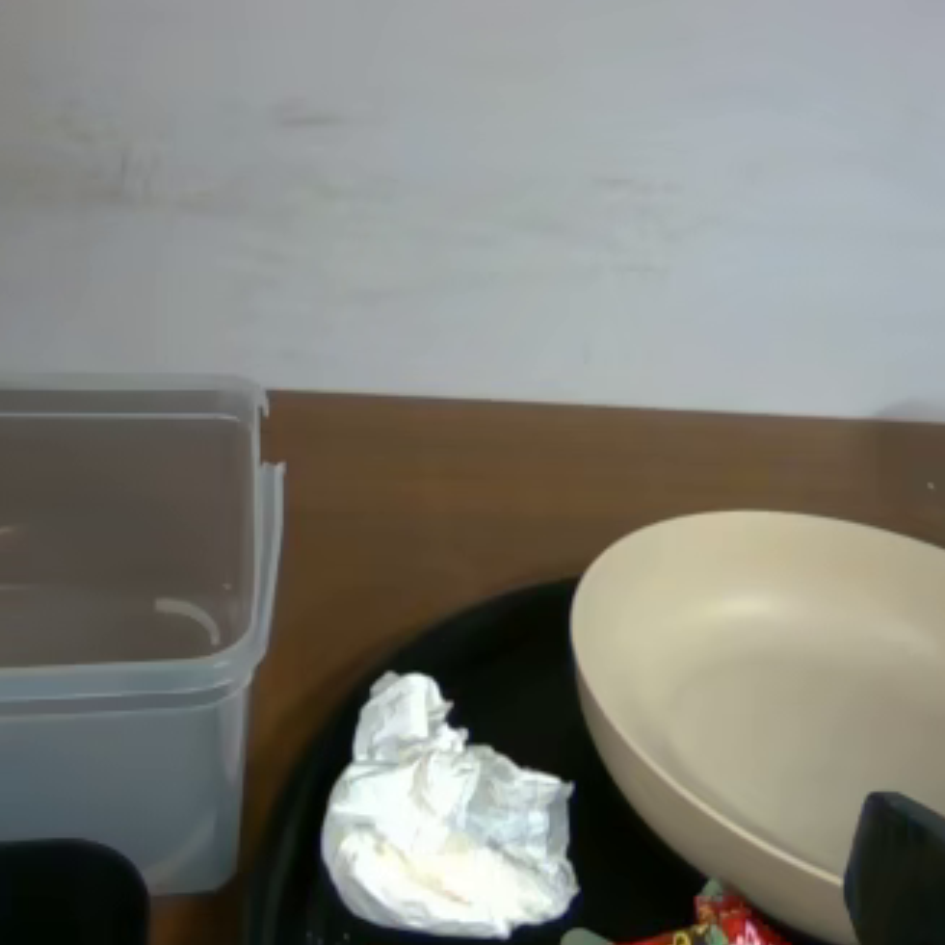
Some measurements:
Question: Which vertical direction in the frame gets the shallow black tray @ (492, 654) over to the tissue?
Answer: down

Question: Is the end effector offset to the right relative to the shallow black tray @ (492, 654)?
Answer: no

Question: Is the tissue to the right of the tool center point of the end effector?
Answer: yes

